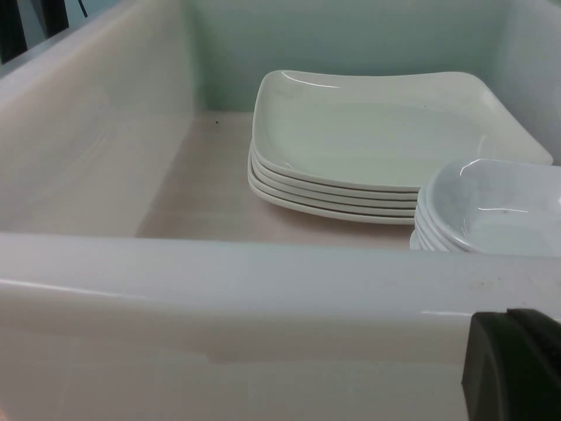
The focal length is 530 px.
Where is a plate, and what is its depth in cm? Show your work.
Location: (354, 132)
Opposite edges: (252, 130), (528, 133)
Size in the image = sqrt((528 - 252)^2 + (133 - 130)^2) = 276 px
Real size: about 23.6 cm
Distance from the camera = focal length * real size / size in the image = 530 * 23.6 / 276 = 45.3 cm
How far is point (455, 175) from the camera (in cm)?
33.4
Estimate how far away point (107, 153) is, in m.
0.35
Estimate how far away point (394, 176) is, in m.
0.44
